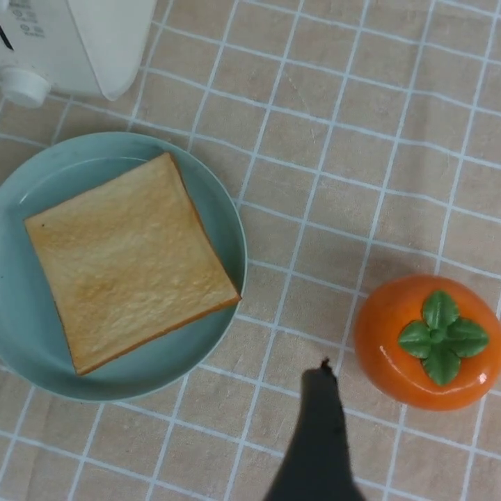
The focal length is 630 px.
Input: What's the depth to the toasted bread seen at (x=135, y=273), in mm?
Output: about 403 mm
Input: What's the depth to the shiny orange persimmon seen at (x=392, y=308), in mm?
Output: about 372 mm
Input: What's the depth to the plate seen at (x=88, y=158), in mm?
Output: about 447 mm
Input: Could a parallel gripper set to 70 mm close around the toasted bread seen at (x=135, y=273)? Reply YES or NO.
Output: NO
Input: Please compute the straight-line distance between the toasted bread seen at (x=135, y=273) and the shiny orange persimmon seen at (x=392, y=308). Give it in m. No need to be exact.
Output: about 0.16 m
